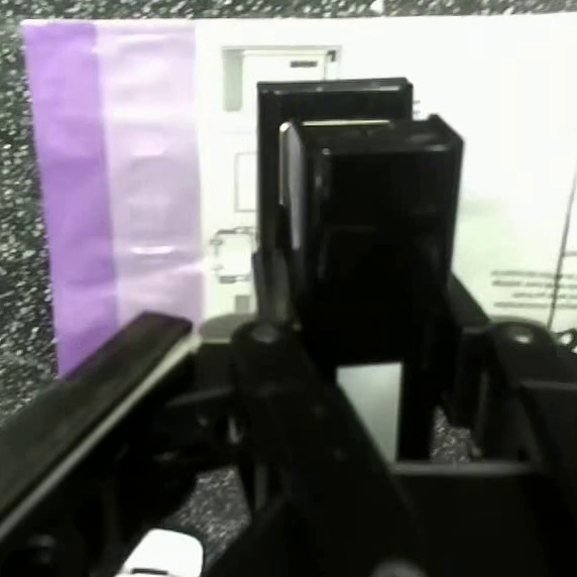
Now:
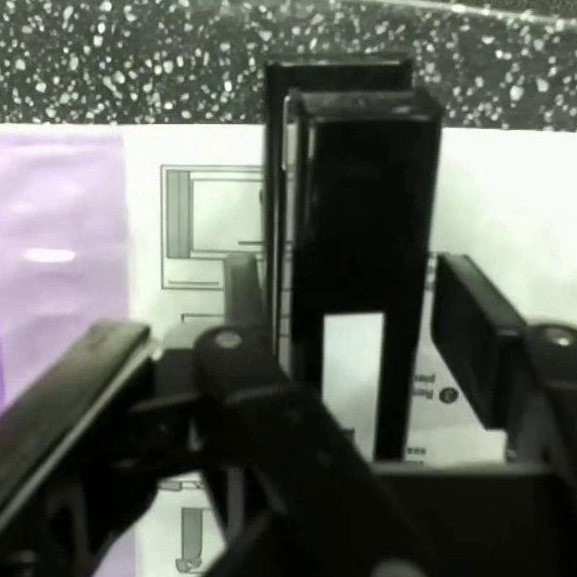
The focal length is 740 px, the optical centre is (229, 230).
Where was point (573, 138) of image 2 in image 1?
[503, 18]
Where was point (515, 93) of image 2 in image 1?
out of view
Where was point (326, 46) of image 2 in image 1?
out of view
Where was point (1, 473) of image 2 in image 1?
on the gripper
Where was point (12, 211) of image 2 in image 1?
[118, 82]
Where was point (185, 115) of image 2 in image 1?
[238, 8]
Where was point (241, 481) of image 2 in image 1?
on the gripper
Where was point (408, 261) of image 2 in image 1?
moved
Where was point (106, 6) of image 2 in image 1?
out of view
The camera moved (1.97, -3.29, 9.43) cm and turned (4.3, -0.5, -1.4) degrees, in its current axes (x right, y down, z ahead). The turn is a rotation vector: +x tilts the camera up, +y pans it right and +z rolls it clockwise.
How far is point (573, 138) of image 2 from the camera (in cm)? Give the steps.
In image 1: (503, 18)
Lens distortion: small
With the camera's turn undone = (503, 18) rotated by (-4.3, 0.5, 1.4) degrees = (510, 83)
Disparity in x = 510 - 573 = -63 px
Pixels from centre = 510 - 229 = 281 px
Depth = (focal length * move right - pixels from centre * move ahead) / disparity = (740 * 1.97 - 281 * 9.43) / (-63) = (1457.8 - 2649.83) / (-63) = -1192.03 / (-63) = 18.9 cm
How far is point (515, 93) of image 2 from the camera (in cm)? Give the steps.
In image 1: out of view, so can't triangulate
Depth by eye ≈ 18.7 cm
